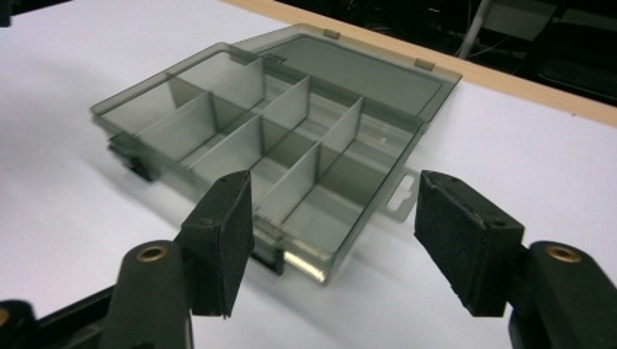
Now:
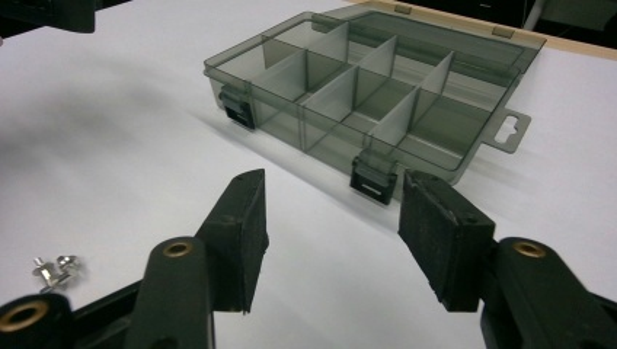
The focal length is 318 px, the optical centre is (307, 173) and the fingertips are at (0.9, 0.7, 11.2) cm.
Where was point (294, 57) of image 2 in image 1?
[197, 101]
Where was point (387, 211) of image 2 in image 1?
[281, 280]
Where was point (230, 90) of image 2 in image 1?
[119, 143]
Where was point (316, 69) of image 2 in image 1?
[223, 112]
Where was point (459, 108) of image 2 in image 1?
[361, 165]
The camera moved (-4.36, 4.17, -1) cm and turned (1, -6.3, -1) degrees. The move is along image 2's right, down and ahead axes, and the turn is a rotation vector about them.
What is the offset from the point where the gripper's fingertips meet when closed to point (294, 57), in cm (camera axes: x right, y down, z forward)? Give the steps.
Match in image 1: (197, 101)
Lens distortion: small
Corrected for the turn = (197, 101) rotated by (-1, 6.3, 1) degrees = (236, 107)
Disparity in x = 236 - 294 = -58 px
Pixels from centre = 236 - 307 = -71 px
Depth = (focal length × move right - pixels from centre × move ahead) / disparity = (318 × (-4.36) - (-71) × (-1)) / (-58) = (-1386.48 - 71) / (-58) = -1457.48 / (-58) = 25.1 cm
Right of the camera = (x - centre x) × depth / focal length = (294 - 307) × 25.1 / 318 = -1.0 cm
Down from the camera = (y - centre y) × depth / focal length = (57 - 173) × 25.1 / 318 = -9.2 cm
From the fingertips = (right, down, depth) - fingertips = (-1.0, -9.2, 25.1) - (0.9, 0.7, 11.2) = (-1.9, -9.9, 13.9) cm
Between the fingers? no
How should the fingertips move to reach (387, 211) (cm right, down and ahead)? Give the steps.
Match in image 1: (281, 280)
Lens distortion: small
Corrected for the turn = (281, 280) rotated by (-1, 6.3, 1) degrees = (314, 286)
Disparity in y = 286 - 211 = 75 px
Pixels from centre = 286 - 173 = 113 px
Depth = (focal length × move down - pixels from centre × move ahead) / disparity = (318 × 4.17 - 113 × (-1)) / 75 = (1326.06 - (-113)) / 75 = 1439.06 / 75 = 19.2 cm
Right of the camera = (x - centre x) × depth / focal length = (387 - 307) × 19.2 / 318 = 4.8 cm
Down from the camera = (y - centre y) × depth / focal length = (211 - 173) × 19.2 / 318 = 2.3 cm
From the fingertips = (right, down, depth) - fingertips = (4.8, 2.3, 19.2) - (0.9, 0.7, 11.2) = (3.9, 1.6, 8.0) cm
Between the fingers? no
